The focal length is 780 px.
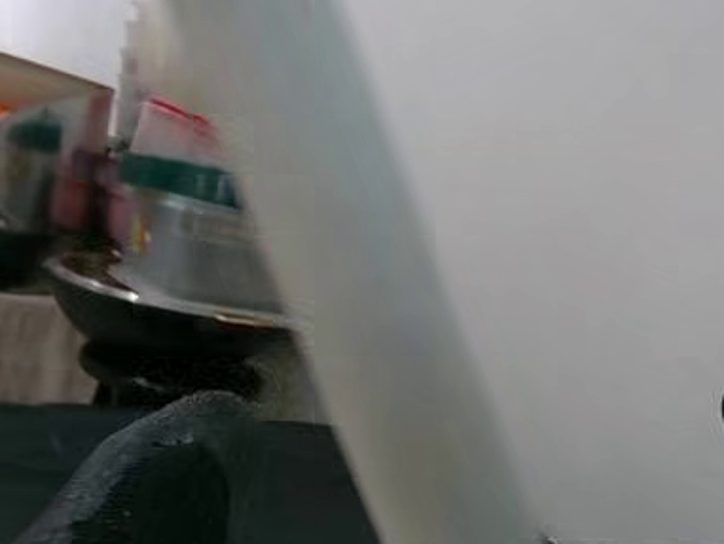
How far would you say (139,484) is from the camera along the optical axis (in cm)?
7.6

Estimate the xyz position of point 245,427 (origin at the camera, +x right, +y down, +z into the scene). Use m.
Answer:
(-0.014, 0.020, 0.097)

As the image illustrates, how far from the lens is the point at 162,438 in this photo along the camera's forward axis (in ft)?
0.284

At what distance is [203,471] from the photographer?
0.083 meters

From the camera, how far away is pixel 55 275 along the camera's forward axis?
3.661 feet

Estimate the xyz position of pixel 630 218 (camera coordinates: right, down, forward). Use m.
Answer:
(0.286, -0.056, 0.798)

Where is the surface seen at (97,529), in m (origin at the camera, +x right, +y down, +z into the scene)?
(-0.024, 0.023, 0.070)

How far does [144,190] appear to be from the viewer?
1.116m

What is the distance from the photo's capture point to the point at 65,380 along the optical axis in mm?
1257

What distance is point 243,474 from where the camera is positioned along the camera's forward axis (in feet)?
0.301

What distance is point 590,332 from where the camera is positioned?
32.02 inches

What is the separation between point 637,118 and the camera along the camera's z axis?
0.805 meters
